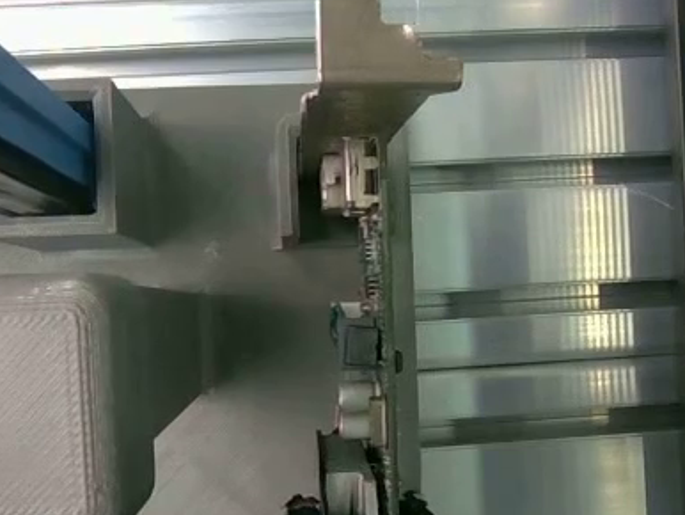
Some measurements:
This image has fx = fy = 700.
Is the grey plastic holder tray near (233, 471) out past 10 cm from the camera? (yes/no)
Yes
Is the gpu near (373, 327) out past 30 cm from the camera? (yes/no)
No
Is the spot at (526, 290) out past 40 cm from the camera? (yes/no)
No
